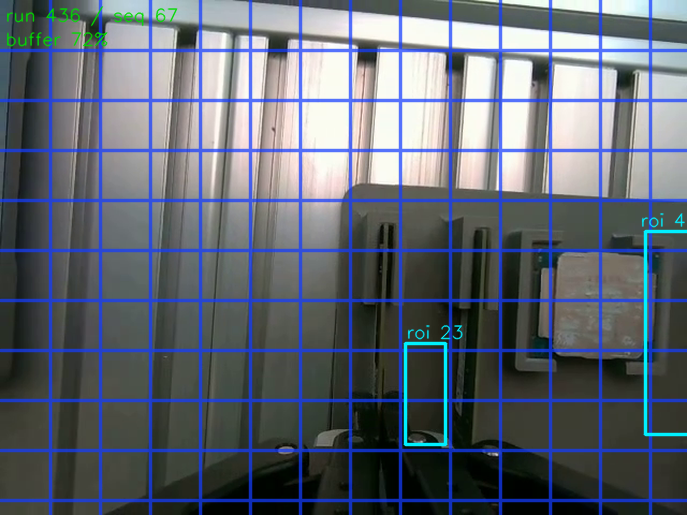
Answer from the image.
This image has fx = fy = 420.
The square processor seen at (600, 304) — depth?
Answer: Its depth is about 17.1 cm.
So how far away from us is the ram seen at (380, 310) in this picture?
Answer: Somewhere near 16.1 cm.
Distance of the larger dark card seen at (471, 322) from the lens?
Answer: Close to 16.3 cm.
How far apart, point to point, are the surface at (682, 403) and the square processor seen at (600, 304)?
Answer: Just about 6.7 cm.
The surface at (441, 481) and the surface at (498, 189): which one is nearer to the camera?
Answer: The closer one is the surface at (441, 481).
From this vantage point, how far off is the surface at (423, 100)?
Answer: It's roughly 18.9 cm from the lens.
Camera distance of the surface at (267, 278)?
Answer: 18.8 cm or so.
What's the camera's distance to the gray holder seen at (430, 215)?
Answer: Depth: 18.3 cm.
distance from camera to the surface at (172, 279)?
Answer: Close to 18.6 cm.
